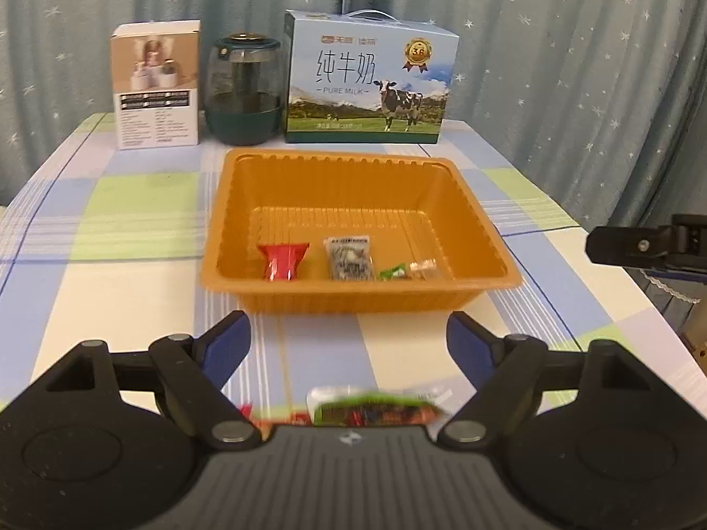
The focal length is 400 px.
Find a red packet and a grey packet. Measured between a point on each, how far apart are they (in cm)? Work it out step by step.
Red packet: pixel (280, 259), depth ~ 35.9 cm
Grey packet: pixel (350, 259), depth ~ 38.7 cm
Offset in the image plane ~ 6.4 cm
Depth offset = 38.7 - 35.9 = 2.8 cm
Straight-line distance = sqrt(offset in the image plane**2 + depth offset**2) = sqrt(6.4**2 + 2.8**2) = 7.0 cm
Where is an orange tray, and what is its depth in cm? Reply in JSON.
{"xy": [360, 181], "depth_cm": 47.3}
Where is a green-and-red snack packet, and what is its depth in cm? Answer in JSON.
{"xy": [375, 409], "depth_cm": 25.6}
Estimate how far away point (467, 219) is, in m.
0.418
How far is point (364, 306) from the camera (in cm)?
34.7
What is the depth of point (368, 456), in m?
0.054
